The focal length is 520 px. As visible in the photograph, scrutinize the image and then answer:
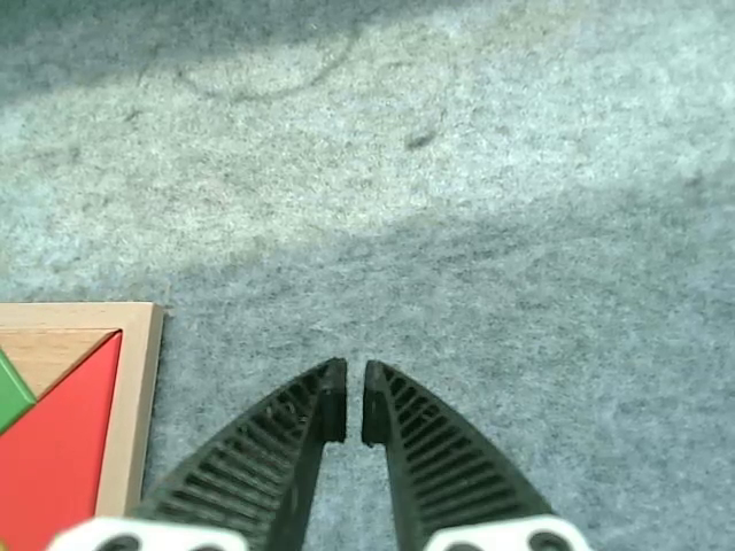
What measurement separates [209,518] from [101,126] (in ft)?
0.627

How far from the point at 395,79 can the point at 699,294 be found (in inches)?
5.40

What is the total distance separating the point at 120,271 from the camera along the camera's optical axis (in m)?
0.195

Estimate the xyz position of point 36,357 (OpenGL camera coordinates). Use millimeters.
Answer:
(-118, -28, -178)

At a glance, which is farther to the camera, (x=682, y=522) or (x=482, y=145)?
(x=482, y=145)

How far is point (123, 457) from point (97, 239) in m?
0.084

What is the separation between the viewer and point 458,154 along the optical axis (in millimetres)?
198

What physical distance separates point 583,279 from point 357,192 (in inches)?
3.44

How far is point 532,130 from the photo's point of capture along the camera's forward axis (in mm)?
198

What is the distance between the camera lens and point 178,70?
0.221 meters

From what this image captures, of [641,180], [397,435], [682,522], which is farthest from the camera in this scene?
[641,180]

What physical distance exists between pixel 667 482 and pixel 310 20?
8.63 inches

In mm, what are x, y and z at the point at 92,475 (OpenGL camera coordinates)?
(-92, -64, -165)

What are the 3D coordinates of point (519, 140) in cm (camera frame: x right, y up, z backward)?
(5.3, 5.1, -19.7)

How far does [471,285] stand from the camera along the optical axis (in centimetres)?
18.3

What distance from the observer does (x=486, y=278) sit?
0.183m

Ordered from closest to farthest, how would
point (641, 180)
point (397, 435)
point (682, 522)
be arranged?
point (397, 435), point (682, 522), point (641, 180)

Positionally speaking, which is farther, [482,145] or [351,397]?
[482,145]

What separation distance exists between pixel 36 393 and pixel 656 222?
0.221 meters

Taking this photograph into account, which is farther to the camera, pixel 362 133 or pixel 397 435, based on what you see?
pixel 362 133

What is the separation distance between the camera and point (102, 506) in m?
0.163

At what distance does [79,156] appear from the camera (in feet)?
0.695

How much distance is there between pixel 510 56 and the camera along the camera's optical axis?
209mm
